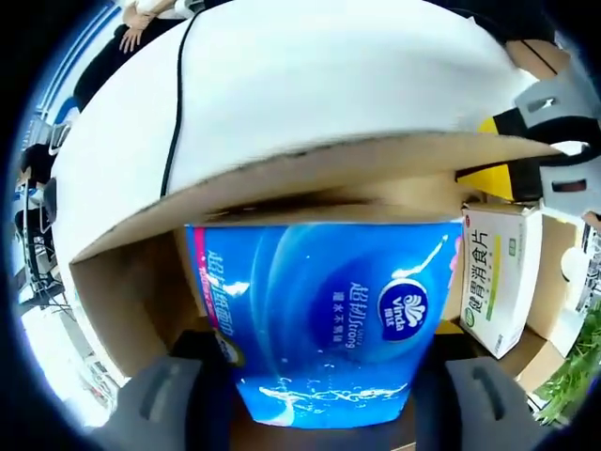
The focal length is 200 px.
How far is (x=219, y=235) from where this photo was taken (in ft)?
0.185

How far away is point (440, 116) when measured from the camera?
0.121 metres

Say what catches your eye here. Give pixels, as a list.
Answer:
- white-and-green small carton (494, 282)
- overhanging lid (310, 174)

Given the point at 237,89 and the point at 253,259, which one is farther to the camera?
the point at 237,89

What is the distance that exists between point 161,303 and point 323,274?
4.59 inches

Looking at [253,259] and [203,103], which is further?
[203,103]

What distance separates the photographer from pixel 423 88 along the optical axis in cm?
11.7

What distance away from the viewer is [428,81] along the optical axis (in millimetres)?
116

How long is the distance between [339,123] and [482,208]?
0.116 metres

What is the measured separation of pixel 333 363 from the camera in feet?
0.199

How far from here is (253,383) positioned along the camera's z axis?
6.5 centimetres

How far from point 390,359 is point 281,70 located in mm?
188

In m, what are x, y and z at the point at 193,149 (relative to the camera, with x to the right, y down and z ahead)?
(-0.090, -0.059, 0.121)

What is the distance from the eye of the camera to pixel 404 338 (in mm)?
58

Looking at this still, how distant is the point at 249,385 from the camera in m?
0.065

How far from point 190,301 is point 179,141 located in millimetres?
126

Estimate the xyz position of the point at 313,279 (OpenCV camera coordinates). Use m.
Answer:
(0.000, 0.015, 0.056)
